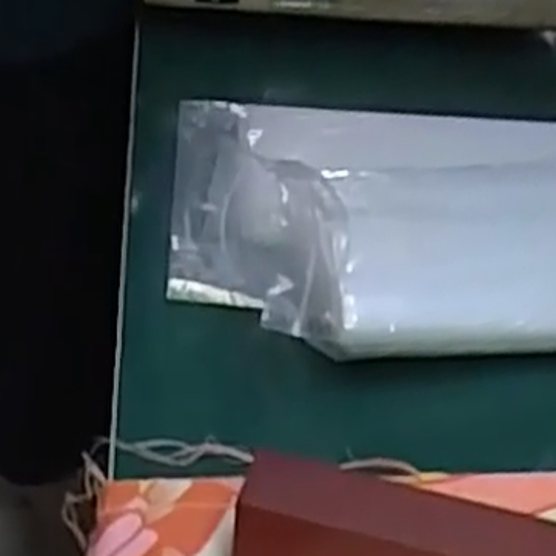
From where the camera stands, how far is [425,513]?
0.330 m

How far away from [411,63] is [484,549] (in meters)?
0.511

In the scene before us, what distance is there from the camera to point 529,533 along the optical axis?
1.062 ft

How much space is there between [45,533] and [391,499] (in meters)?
1.151

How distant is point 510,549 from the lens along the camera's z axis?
31.9 cm

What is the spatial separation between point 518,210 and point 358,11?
28.1 centimetres

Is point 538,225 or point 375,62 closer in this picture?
point 538,225

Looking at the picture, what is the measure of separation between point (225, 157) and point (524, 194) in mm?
144

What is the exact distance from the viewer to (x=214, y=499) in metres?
0.382

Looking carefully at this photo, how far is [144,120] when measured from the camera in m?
0.717

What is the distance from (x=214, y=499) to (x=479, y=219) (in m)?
0.193

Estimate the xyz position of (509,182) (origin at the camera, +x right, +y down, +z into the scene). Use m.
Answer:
(0.113, -0.047, 0.514)

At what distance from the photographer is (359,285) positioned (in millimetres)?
444

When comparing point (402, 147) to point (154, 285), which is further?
point (154, 285)

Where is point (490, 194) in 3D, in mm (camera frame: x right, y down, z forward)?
(102, -40, 505)

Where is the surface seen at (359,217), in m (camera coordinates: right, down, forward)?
(0.036, -0.026, 0.461)

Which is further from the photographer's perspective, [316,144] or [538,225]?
[316,144]

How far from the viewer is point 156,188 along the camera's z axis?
2.412ft

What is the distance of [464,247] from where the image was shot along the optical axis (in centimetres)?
48.1

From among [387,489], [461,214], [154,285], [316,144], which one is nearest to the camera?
[387,489]

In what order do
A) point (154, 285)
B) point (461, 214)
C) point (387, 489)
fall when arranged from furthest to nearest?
point (154, 285)
point (461, 214)
point (387, 489)

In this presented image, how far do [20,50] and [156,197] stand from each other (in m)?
0.278

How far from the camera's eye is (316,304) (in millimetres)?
416
